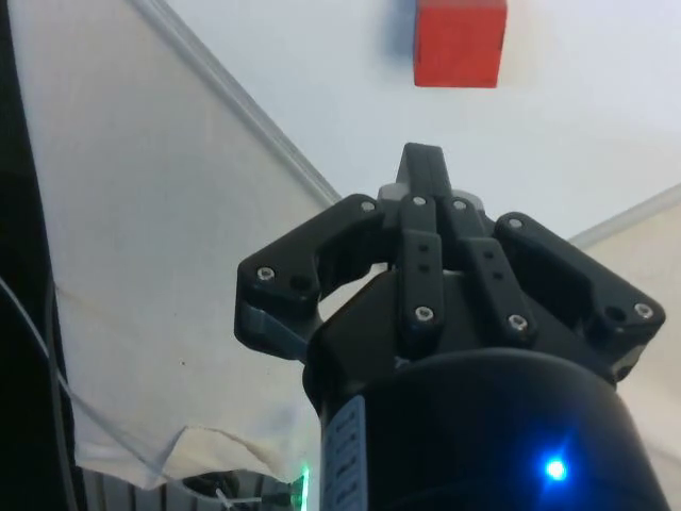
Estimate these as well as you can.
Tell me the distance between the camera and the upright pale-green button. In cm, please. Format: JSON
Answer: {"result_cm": null}
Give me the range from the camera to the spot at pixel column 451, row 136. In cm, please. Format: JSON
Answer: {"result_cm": 48}
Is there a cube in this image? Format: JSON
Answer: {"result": true}
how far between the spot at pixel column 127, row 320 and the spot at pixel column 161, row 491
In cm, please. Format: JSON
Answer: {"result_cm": 31}
